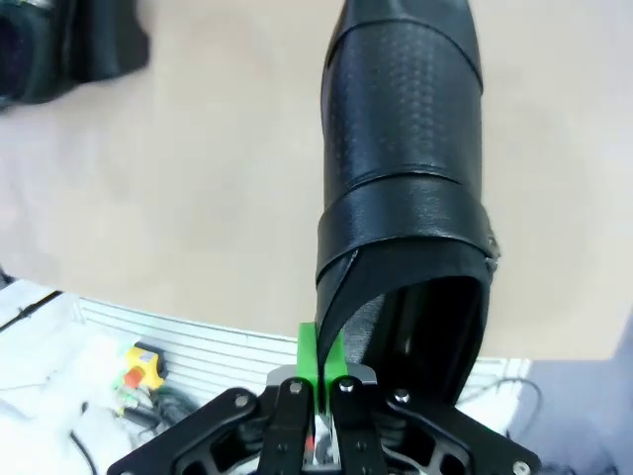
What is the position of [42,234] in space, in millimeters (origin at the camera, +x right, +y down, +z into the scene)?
(-503, -19, 526)

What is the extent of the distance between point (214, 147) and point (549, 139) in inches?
14.80

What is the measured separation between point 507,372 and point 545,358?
0.632ft

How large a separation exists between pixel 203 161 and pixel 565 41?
0.438 metres

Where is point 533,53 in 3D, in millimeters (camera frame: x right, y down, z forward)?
(224, -196, 286)

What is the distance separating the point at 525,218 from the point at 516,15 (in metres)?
0.221

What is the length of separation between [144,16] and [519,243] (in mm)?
529

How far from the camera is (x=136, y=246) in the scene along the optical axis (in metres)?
0.478

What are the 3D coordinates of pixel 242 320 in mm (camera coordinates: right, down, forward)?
(-100, 103, 478)

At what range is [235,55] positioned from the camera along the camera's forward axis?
355mm

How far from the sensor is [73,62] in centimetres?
29.9

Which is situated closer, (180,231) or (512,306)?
(512,306)

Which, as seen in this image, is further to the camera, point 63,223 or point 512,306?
point 63,223

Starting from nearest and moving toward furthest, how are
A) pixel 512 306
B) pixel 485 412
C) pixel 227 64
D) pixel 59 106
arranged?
pixel 227 64 < pixel 512 306 < pixel 59 106 < pixel 485 412

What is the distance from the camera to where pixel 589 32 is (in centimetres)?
25.6

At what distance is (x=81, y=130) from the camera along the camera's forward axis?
432 mm

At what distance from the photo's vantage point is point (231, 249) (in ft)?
1.453

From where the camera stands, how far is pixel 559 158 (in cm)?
31.8

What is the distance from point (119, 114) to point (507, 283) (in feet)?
1.755

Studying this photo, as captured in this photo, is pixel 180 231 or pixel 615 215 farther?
pixel 180 231

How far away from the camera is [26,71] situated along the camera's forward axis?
250 mm

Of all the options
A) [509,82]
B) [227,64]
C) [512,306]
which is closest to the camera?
[509,82]

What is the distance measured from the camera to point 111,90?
40.0 centimetres
